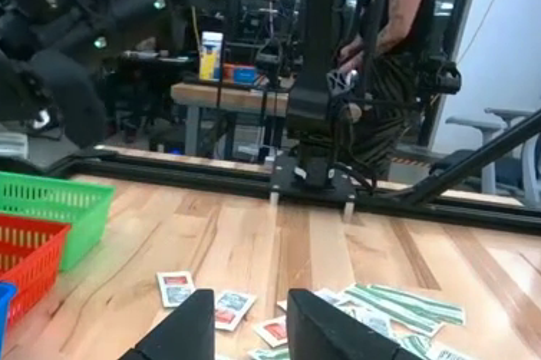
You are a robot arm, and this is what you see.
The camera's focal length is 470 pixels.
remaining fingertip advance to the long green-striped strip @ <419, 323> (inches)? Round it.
10 inches
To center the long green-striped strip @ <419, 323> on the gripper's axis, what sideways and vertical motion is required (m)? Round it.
Right: 0.17 metres, then down: 0.16 metres
